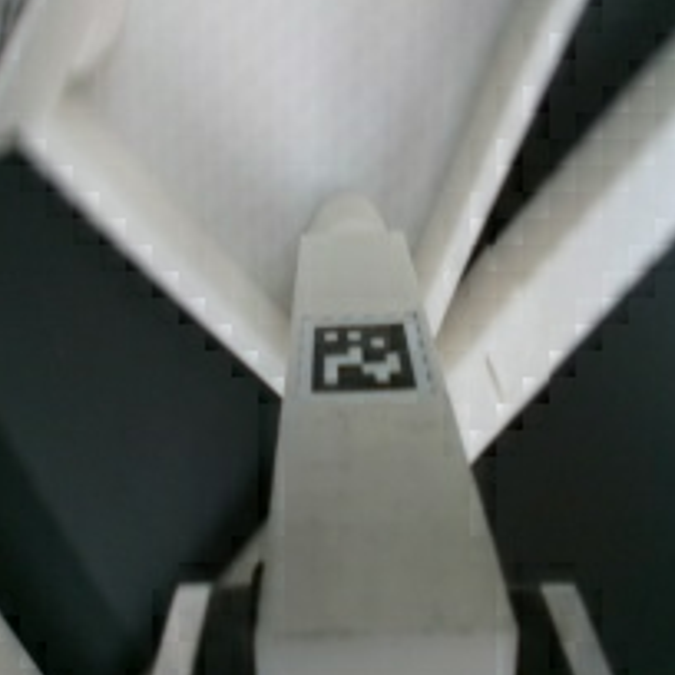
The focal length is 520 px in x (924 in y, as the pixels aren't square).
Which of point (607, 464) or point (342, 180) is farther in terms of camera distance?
point (607, 464)

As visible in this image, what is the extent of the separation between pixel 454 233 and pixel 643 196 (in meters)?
0.058

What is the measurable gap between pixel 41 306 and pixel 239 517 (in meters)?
0.085

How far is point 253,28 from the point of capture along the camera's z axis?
0.567 feet

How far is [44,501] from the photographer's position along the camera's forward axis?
0.670 feet

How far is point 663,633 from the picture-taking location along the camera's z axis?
0.768ft

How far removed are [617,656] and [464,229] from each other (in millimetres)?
145

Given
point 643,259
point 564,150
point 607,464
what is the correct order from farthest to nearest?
point 607,464 > point 564,150 > point 643,259

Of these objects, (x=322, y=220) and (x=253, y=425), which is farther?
(x=253, y=425)

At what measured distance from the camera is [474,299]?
178 mm

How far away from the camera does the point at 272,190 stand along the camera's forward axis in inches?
7.21

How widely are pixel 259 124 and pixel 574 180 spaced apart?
0.343ft

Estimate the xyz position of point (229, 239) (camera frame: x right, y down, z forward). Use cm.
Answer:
(-3.8, -1.9, 18.6)

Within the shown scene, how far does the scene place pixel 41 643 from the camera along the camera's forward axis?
21.6 cm

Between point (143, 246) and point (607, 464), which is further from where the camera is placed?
point (607, 464)

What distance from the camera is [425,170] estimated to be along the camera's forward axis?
7.26 inches

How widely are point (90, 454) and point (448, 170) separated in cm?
14.7

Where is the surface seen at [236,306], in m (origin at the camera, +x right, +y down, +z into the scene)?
(-0.035, -0.006, 0.179)

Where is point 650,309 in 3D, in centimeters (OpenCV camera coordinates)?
(12.2, -0.6, 20.3)

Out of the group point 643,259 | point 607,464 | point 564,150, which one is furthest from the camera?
point 607,464

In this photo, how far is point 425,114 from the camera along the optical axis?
0.181 meters

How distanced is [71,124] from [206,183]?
42 millimetres

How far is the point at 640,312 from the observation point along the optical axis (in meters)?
0.203
